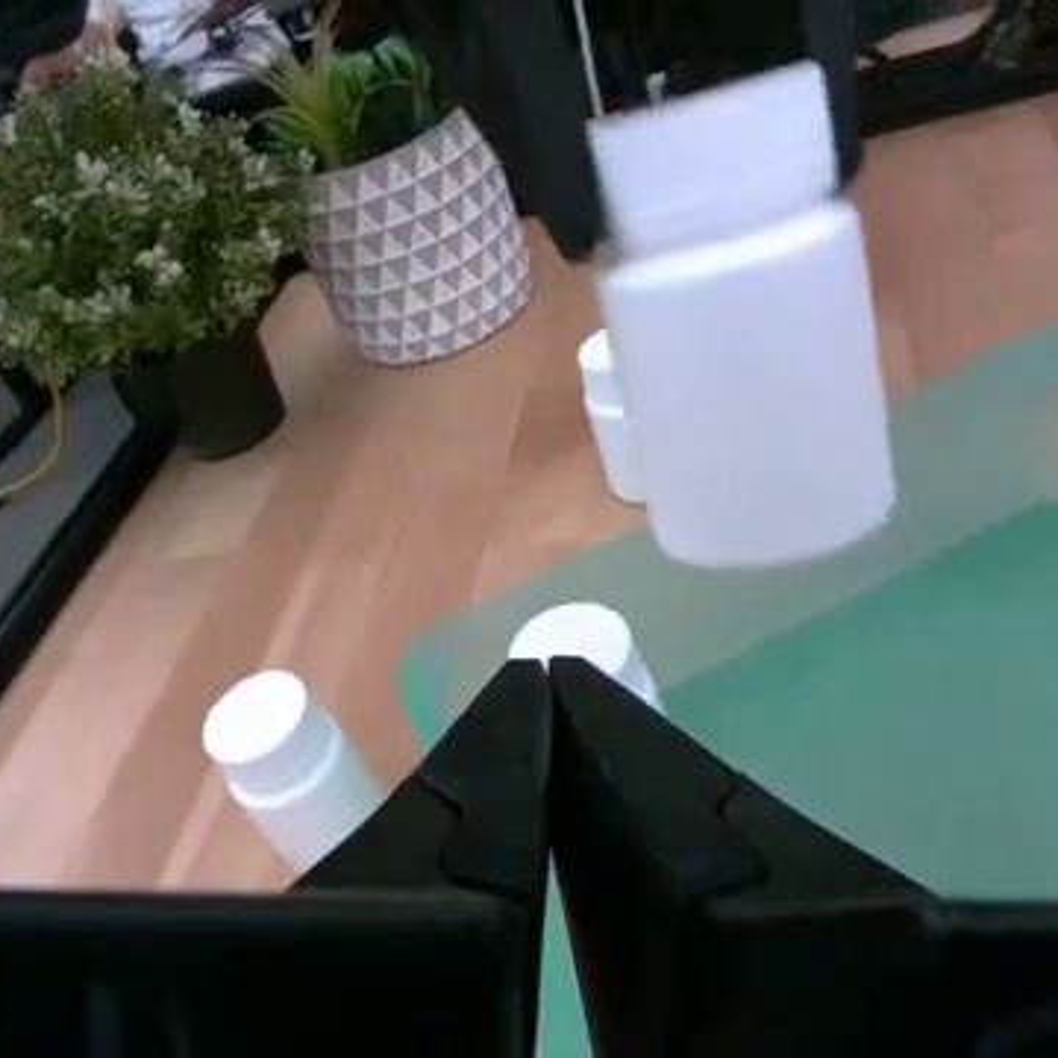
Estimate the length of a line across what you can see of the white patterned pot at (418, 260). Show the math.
Physical span ≈ 11.8 cm
Edges: (378, 159), (467, 348)
Span in pixels = √((467 − 378)² + (348 − 159)²) = 209 px
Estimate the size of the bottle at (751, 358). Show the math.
Physical span ≈ 6.9 cm
Edges: (694, 95), (795, 561)
Span in pixels = √((795 − 694)² + (561 − 95)²) = 477 px
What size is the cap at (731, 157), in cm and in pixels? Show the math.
Physical span ≈ 3.2 cm
Edges: (602, 194), (828, 130)
Span in pixels = √((828 − 602)² + (194 − 130)²) = 235 px
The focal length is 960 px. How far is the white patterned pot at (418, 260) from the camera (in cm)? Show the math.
Depth = focal length × physical span / span in pixels = 960 × 11.8 / 209 = 54.2 cm
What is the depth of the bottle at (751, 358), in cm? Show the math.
Depth = focal length × physical span / span in pixels = 960 × 6.9 / 477 = 13.9 cm
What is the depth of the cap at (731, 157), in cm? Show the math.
Depth = focal length × physical span / span in pixels = 960 × 3.2 / 235 = 13.1 cm
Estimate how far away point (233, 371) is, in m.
0.53
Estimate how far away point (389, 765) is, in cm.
34.8
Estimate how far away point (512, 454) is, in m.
0.47
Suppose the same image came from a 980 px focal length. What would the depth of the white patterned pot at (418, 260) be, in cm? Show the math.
Depth = focal length × physical span / span in pixels = 980 × 11.8 / 209 = 55.3 cm
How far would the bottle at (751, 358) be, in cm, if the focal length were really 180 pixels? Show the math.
Depth = focal length × physical span / span in pixels = 180 × 6.9 / 477 = 2.6 cm
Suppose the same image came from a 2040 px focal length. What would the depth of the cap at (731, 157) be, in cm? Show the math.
Depth = focal length × physical span / span in pixels = 2040 × 3.2 / 235 = 27.8 cm
